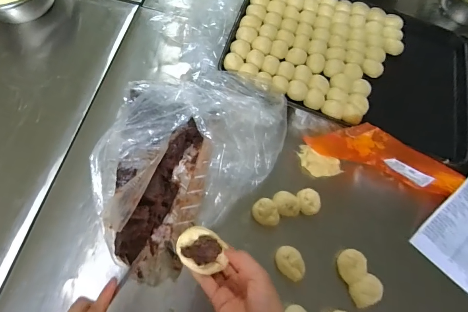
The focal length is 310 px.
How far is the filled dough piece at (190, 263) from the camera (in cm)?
41.4
